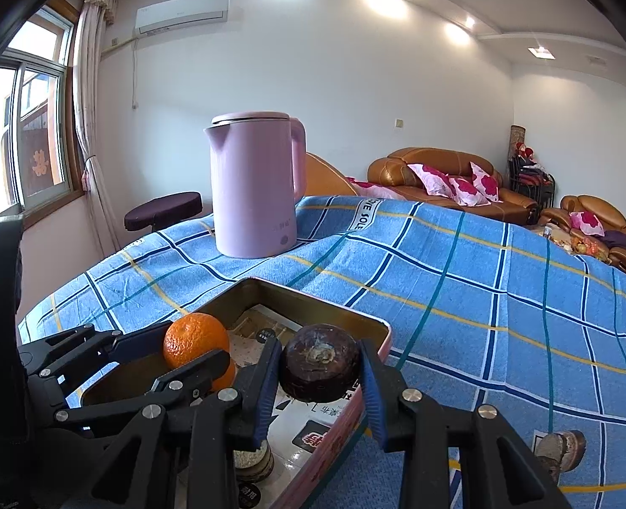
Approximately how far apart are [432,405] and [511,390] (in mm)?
168

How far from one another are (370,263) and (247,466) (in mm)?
279

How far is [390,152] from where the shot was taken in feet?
8.100

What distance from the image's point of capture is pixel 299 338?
110 mm

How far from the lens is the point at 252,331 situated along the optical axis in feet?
0.771

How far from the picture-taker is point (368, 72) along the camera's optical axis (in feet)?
6.707

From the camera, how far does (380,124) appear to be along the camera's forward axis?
7.581 ft

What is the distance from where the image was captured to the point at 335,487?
10.6cm

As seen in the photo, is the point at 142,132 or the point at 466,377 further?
the point at 142,132

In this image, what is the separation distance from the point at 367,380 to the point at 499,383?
162 millimetres

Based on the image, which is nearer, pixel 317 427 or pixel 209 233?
pixel 317 427

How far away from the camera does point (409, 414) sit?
0.204 ft

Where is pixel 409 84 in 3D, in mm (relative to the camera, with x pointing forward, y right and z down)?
(2211, 1017, -1857)

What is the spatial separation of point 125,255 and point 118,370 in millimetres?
281

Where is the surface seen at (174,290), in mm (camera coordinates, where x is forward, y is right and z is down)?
(303, -182, 43)

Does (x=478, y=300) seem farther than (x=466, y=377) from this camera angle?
Yes

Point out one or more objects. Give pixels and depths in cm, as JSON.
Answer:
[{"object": "dark brown fruit", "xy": [319, 367], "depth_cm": 9.8}]

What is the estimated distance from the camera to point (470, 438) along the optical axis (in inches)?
2.00
